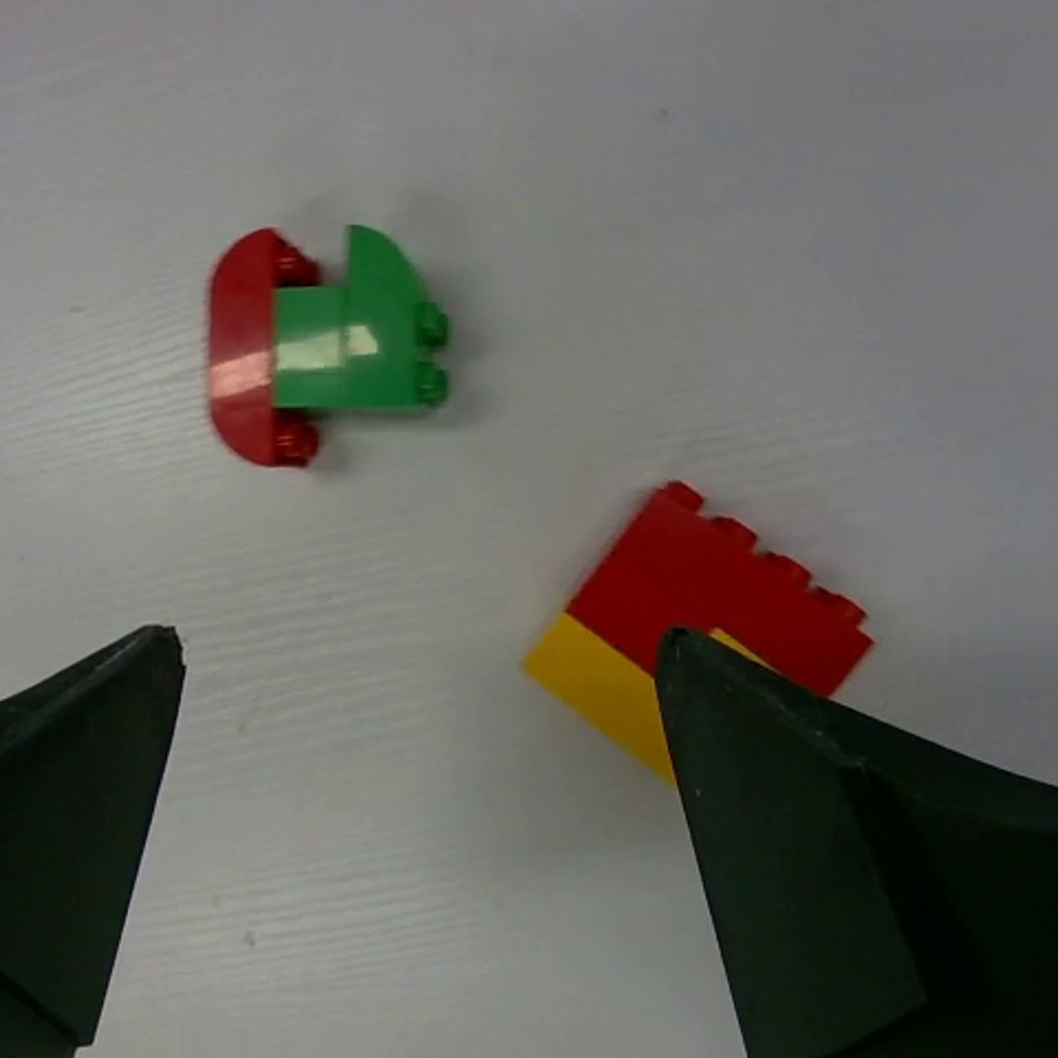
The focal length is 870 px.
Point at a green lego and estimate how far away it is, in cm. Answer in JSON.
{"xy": [355, 342], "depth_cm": 22.3}
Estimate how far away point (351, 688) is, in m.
0.260
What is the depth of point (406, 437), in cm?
25.4
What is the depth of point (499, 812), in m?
0.252
